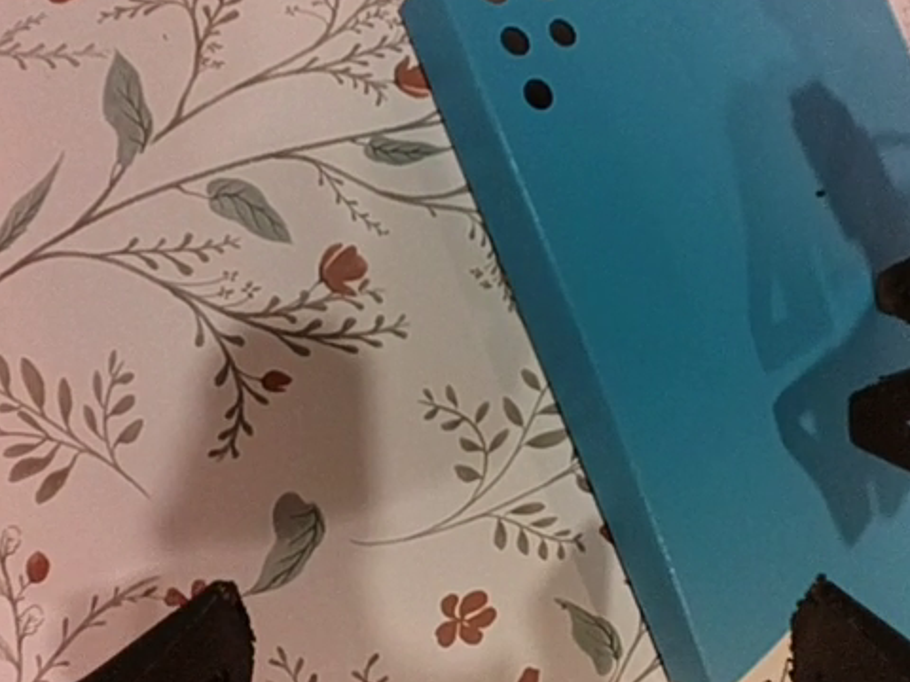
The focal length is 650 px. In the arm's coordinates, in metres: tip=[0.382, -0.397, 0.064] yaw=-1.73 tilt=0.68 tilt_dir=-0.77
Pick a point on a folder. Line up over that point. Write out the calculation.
Folder: at (713, 230)
Spot straight below the gripper: (413, 536)
Offset right in the image ≈ 0.078 m
Offset up in the image ≈ 0.078 m
Image right, in the arm's axes = (cos(yaw), sin(yaw)) = (cos(-1.73), sin(-1.73)) = (-0.159, -0.987)
Image up, in the arm's axes = (-sin(yaw), cos(yaw)) = (0.987, -0.159)
Move = offset right × image right + offset up × image up = 0.078 × (-0.159, -0.987) + 0.078 × (0.987, -0.159) = (0.065, -0.089) m
Target = tip + move = (0.382, -0.397) + (0.065, -0.089) = (0.447, -0.486) m
Distance to move = √(0.065² + (-0.089)²) = 0.110 m
Lined up before moving (within 0.02 m)? 0.110 ≥ 0.02, so no
